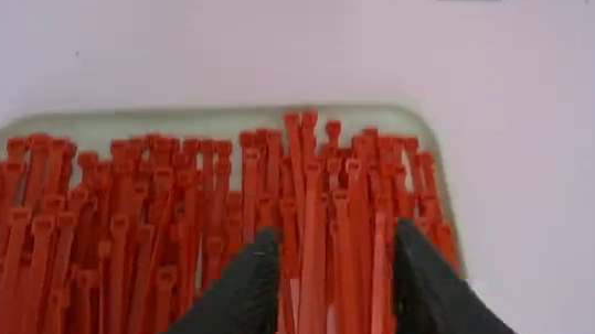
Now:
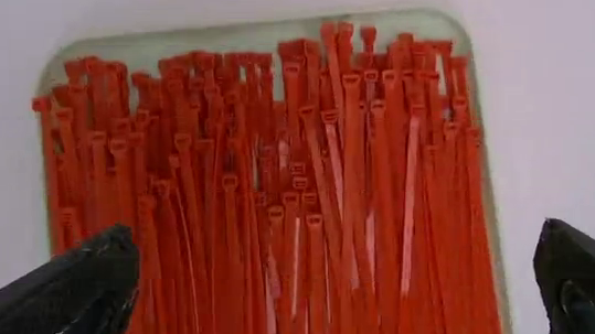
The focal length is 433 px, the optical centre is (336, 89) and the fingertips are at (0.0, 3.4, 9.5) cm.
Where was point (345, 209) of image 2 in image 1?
[300, 316]
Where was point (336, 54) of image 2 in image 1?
[298, 144]
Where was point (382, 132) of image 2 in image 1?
[345, 224]
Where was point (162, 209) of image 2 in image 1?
[77, 309]
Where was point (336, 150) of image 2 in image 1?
[293, 243]
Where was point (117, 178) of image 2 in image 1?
[31, 265]
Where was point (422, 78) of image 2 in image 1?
[387, 172]
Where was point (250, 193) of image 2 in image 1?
[188, 293]
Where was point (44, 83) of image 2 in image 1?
out of view
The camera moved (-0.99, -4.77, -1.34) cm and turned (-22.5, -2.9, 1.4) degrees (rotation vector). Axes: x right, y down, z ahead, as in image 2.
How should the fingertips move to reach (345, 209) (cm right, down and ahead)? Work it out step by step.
In image 1: (300, 316)
Lens distortion: small
Corrected for the turn = (300, 316) rotated by (22.5, 2.9, -1.4) degrees = (328, 128)
Disparity in y = 128 - 209 = -81 px
Pixels from centre = 128 - 89 = 39 px
Depth = (focal length · move down - pixels from centre · move ahead) / disparity = (433 · (-4.77) - 39 · (-1.34)) / (-81) = (-2065.41 - (-52.26)) / (-81) = -2013.15 / (-81) = 24.9 cm
Right of the camera = (x - centre x) · depth / focal length = (345 - 336) · 24.9 / 433 = 0.5 cm
Down from the camera = (y - centre y) · depth / focal length = (209 - 89) · 24.9 / 433 = 6.9 cm
From the fingertips = (right, down, depth) - fingertips = (0.5, 6.9, 24.9) - (0.0, 3.4, 9.5) = (0.5, 3.5, 15.4) cm
Between the fingers? no
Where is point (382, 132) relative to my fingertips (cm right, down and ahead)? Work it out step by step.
In image 1: (345, 224)
Lens distortion: small
Corrected for the turn = (345, 224) rotated by (22.5, 2.9, -1.4) degrees = (368, 49)
Disparity in y = 49 - 132 = -83 px
Pixels from centre = 49 - 89 = -40 px
Depth = (focal length · move down - pixels from centre · move ahead) / disparity = (433 · (-4.77) - (-40) · (-1.34)) / (-83) = (-2065.41 - 53.6) / (-83) = -2119.01 / (-83) = 25.5 cm
Right of the camera = (x - centre x) · depth / focal length = (382 - 336) · 25.5 / 433 = 2.7 cm
Down from the camera = (y - centre y) · depth / focal length = (132 - 89) · 25.5 / 433 = 2.5 cm
From the fingertips = (right, down, depth) - fingertips = (2.7, 2.5, 25.5) - (0.0, 3.4, 9.5) = (2.7, -0.9, 16.0) cm
Between the fingers? no
